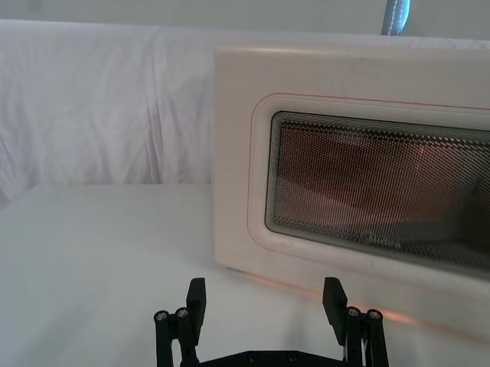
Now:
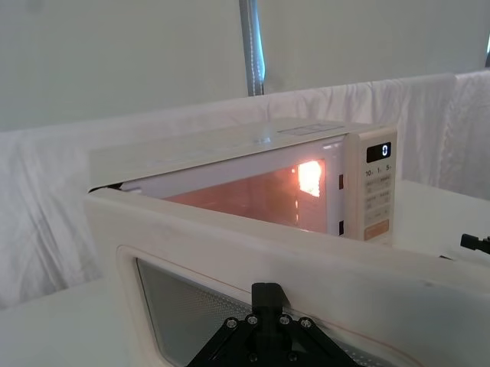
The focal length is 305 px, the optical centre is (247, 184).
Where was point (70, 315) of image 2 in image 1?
[163, 204]
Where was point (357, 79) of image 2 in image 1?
out of view
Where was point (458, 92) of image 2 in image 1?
out of view
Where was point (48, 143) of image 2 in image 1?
[177, 42]
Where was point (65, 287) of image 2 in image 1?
[161, 186]
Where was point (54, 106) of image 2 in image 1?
[186, 21]
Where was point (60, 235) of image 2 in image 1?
[167, 136]
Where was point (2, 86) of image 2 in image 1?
out of view
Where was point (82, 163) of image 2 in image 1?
[201, 69]
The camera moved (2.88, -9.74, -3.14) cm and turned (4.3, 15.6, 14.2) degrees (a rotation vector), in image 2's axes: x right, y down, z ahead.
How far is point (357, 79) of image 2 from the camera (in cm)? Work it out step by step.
Same point in image 1: out of view, so can't triangulate
Depth by eye ≈ 117.1 cm
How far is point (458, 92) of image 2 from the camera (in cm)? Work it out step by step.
Same point in image 1: out of view, so can't triangulate
Depth by eye ≈ 105.7 cm
